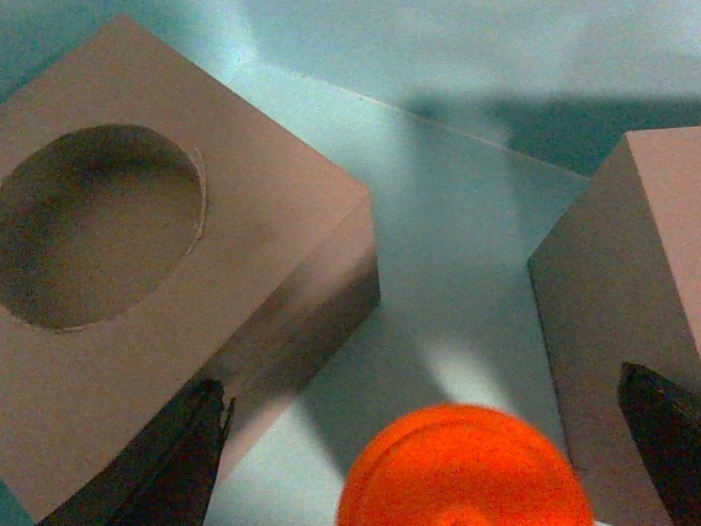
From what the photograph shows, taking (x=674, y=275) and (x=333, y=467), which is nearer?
(x=674, y=275)

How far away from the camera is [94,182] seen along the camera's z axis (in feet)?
0.40

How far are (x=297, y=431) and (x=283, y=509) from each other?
2.4 cm

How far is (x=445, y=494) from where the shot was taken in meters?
0.08

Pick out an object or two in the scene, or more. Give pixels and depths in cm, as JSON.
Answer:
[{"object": "orange cylinder", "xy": [466, 497], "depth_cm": 8.0}]

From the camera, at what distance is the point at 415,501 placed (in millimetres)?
81

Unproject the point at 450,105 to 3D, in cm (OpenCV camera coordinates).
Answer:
(4.0, -6.3, 19.6)

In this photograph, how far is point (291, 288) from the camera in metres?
0.11

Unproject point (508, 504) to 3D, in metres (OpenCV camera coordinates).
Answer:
(0.026, 0.040, 0.080)

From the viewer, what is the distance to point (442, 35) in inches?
6.58

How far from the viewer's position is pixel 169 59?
0.421 feet

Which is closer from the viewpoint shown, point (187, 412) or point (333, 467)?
point (187, 412)

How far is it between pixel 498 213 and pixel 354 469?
0.13 m

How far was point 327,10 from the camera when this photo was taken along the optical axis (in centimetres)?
18.2

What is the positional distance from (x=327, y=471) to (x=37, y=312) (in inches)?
3.87

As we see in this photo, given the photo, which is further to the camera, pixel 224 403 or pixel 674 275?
pixel 224 403

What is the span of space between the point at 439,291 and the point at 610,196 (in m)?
0.08

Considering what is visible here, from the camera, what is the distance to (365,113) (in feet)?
0.70
